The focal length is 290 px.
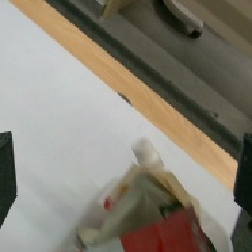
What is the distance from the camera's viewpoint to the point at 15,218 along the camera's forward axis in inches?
12.55

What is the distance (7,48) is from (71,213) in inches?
10.86

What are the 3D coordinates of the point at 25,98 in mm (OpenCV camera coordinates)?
(-145, -40, 411)

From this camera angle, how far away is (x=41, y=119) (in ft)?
1.32

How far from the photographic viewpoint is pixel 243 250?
121.4 centimetres

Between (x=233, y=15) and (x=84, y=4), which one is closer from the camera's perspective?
(x=233, y=15)

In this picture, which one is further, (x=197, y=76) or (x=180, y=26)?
(x=180, y=26)

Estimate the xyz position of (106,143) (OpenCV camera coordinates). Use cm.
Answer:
(-3.0, 2.5, 43.1)

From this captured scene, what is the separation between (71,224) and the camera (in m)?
0.34

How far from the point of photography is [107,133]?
0.44m

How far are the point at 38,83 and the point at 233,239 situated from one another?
110.3 cm

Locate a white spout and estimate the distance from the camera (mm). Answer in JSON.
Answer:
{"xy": [145, 152], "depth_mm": 244}

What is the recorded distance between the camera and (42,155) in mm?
375

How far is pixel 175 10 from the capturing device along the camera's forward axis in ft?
6.05

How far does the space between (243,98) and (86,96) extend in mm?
1529

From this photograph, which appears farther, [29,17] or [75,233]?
[29,17]

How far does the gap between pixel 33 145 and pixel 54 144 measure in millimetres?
29

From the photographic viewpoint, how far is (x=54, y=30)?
54.2 cm
